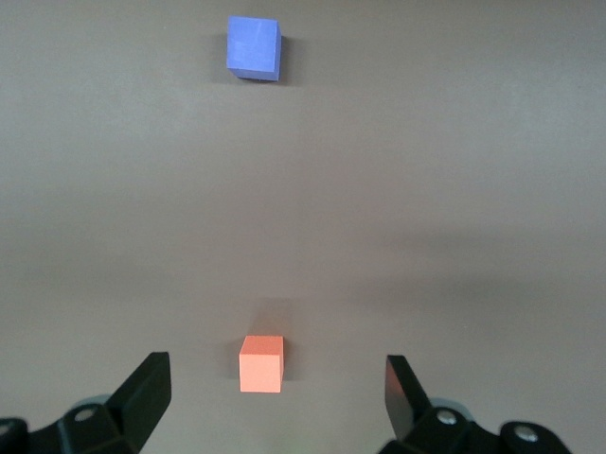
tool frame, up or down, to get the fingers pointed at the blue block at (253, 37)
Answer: Move the gripper up.
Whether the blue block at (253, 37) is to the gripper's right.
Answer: no
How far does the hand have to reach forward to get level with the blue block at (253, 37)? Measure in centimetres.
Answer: I'd say 31cm.
